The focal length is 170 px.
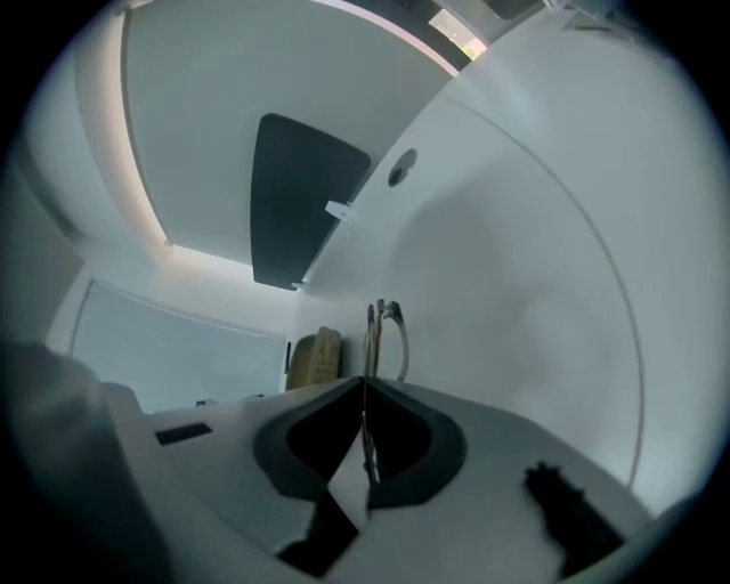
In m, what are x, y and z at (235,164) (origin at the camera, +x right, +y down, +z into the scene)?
(-0.437, -0.425, 0.411)

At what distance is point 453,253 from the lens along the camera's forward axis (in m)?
0.126

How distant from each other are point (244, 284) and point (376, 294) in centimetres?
111.5

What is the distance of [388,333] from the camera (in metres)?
0.173

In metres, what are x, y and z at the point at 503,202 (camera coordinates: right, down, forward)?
(0.095, -0.062, 0.093)

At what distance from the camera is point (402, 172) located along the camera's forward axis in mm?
227

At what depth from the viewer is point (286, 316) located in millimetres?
1070

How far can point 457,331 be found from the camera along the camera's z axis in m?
0.108

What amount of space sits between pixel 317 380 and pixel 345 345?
0.079m

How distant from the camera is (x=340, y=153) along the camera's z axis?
285mm

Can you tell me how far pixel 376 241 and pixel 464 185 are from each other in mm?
142

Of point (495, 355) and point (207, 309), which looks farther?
point (207, 309)

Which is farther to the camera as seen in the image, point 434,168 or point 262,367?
point 262,367

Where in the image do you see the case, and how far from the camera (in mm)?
(315, 358), 192 mm

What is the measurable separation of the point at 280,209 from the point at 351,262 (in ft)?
0.932

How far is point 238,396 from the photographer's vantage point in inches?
30.48

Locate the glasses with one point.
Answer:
(395, 313)

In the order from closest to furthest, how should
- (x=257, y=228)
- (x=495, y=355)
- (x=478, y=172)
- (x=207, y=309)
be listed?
(x=495, y=355), (x=478, y=172), (x=257, y=228), (x=207, y=309)

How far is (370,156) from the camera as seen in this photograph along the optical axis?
308 mm
